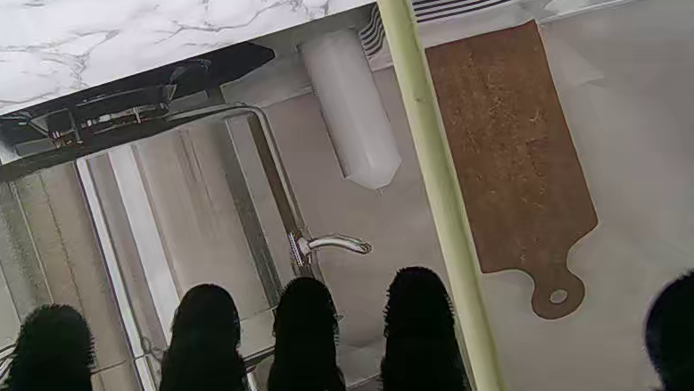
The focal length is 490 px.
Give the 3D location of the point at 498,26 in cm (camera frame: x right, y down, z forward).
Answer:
(16.0, -18.1, 53.7)

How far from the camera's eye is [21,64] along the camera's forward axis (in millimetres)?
313

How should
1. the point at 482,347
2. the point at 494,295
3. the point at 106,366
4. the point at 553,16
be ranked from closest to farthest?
1. the point at 482,347
2. the point at 106,366
3. the point at 494,295
4. the point at 553,16

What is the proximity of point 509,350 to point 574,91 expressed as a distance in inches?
11.46

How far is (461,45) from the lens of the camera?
1.721 ft

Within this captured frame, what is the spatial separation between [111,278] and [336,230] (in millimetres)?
217

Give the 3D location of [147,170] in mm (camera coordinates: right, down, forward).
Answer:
(-193, -24, 455)

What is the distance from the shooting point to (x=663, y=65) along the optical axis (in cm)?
60.8

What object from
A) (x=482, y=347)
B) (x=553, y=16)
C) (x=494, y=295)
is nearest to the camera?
(x=482, y=347)

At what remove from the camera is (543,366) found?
1.699ft

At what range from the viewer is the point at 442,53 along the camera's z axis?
1.701ft

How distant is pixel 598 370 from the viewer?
53.6cm

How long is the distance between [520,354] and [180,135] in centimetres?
40.6

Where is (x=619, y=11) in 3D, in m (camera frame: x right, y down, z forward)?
(0.316, -0.215, 0.596)

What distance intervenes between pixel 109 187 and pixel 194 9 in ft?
0.677

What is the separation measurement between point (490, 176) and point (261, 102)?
24.8cm

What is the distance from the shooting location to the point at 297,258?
18.23 inches

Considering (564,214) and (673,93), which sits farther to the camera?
(673,93)

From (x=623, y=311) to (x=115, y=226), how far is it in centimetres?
53.7

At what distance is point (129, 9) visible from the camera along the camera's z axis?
0.299 meters

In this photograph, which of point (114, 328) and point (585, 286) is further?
point (585, 286)

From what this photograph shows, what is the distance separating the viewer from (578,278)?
1.764 feet
